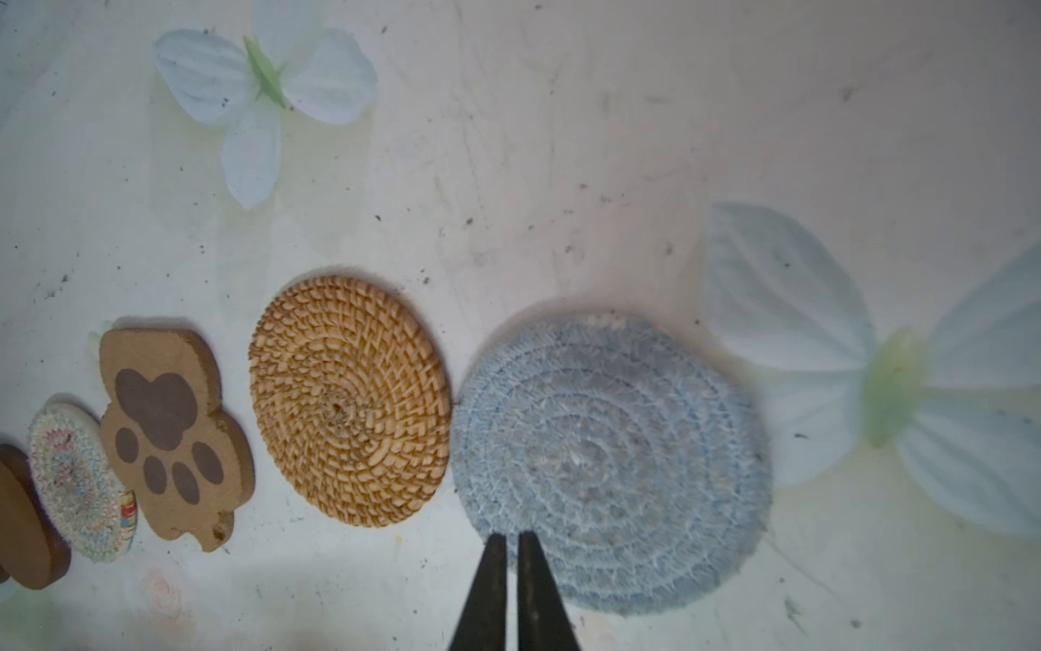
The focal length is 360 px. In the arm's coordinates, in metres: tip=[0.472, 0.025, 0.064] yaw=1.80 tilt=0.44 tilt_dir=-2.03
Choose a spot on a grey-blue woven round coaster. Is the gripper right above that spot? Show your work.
Grey-blue woven round coaster: at (611, 461)
Spot straight below the gripper: (546, 468)
Gap right in the picture: about 0.023 m
Gap up in the picture: about 0.005 m
Picture right, in the arm's axes = (cos(yaw), sin(yaw)) = (cos(1.80), sin(1.80)) = (-0.227, 0.974)
Picture up, in the arm's axes = (-sin(yaw), cos(yaw)) = (-0.974, -0.227)
Move = gap right * picture right + gap up * picture up = 0.023 * (-0.227, 0.974) + 0.005 * (-0.974, -0.227) = (-0.010, 0.021) m
New position = tip + move = (0.472, 0.025) + (-0.010, 0.021) = (0.462, 0.046) m
Distance to move = sqrt((-0.010)^2 + 0.021^2) = 0.023 m
Lined up (within 0.02 m)? 0.023 >= 0.02, so no
